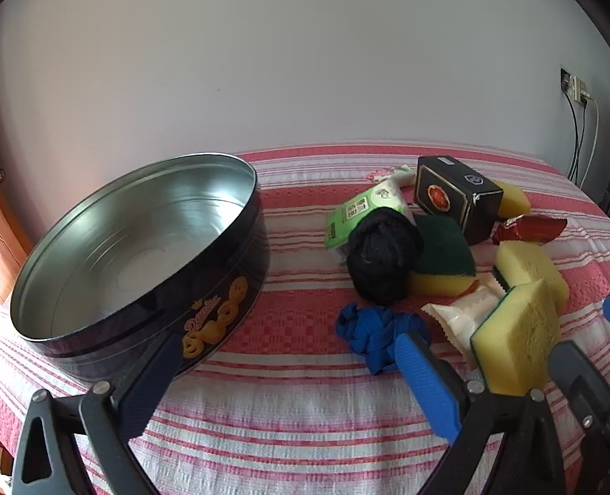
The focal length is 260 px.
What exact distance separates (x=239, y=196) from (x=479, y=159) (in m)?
0.430

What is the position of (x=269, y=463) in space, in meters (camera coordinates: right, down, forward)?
(-0.016, 0.107, 0.093)

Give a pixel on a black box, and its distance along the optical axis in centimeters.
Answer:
(455, 199), 19.4 centimeters

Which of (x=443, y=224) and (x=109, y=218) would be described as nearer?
(x=443, y=224)

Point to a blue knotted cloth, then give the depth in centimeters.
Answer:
(375,333), 12.4 centimeters

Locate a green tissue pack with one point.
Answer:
(359, 211)

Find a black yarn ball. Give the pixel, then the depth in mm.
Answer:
[384,258], 136 mm

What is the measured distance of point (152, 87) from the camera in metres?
0.370

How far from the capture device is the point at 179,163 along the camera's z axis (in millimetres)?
273

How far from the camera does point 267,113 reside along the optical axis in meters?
0.434

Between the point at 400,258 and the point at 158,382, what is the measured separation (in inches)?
4.94

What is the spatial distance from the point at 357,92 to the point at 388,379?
1.521ft

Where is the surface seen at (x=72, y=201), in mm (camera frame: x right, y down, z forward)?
(-659, -144, 505)

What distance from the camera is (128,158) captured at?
462mm

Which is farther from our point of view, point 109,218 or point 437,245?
point 109,218

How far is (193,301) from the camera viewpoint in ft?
0.405

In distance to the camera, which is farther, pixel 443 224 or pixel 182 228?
pixel 182 228

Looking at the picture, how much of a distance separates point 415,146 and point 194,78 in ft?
1.421

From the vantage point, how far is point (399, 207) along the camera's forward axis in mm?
166

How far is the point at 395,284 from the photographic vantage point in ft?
0.470

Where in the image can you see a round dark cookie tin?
(232,283)

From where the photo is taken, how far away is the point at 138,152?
45.7 cm
